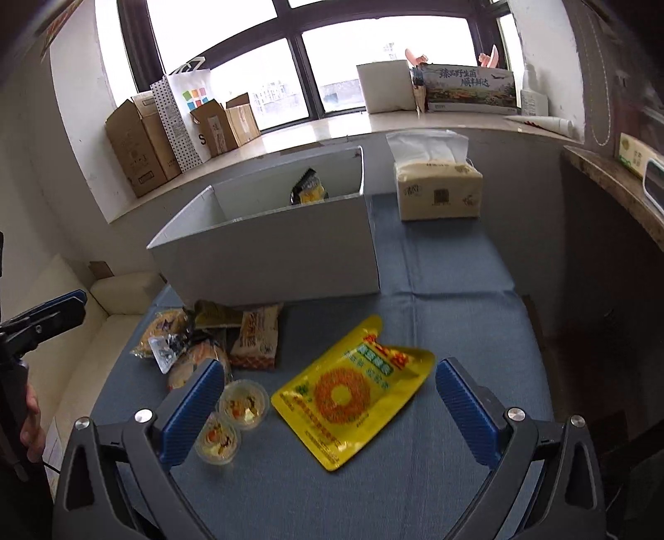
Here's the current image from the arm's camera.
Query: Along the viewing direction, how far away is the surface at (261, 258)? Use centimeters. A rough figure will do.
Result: Approximately 27 centimeters.
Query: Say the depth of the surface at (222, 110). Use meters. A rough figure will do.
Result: Roughly 0.66 meters.
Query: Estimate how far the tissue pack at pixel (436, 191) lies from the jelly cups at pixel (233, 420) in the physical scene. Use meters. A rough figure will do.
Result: They're about 0.39 meters apart.
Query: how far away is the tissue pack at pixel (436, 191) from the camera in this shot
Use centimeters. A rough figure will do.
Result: The camera is 34 centimeters from the tissue pack at pixel (436, 191).
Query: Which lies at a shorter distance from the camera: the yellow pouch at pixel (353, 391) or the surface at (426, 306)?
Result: It looks like the yellow pouch at pixel (353, 391) is nearer.
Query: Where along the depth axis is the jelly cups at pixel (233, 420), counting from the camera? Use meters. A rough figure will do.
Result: About 0.20 meters from the camera.
